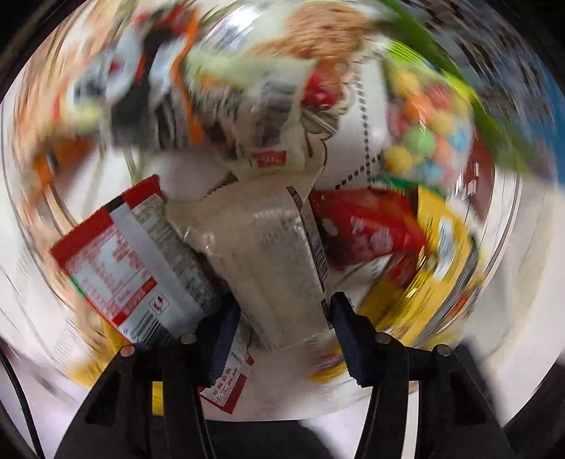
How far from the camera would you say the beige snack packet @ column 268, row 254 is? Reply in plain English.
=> Around 7.4cm.
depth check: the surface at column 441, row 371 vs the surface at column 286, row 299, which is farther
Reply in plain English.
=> I'd go with the surface at column 286, row 299.
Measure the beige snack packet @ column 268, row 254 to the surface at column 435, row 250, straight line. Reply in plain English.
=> About 9.0cm apart.
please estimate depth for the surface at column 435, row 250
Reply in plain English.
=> Its depth is about 9.6cm.
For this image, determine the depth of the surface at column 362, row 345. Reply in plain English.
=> Its depth is about 6.6cm.
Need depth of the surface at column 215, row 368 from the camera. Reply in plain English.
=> The depth is 6.5cm.
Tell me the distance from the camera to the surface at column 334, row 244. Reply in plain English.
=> I'd say 9.3cm.
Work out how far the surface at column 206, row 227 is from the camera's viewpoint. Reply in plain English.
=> 6.9cm, roughly.
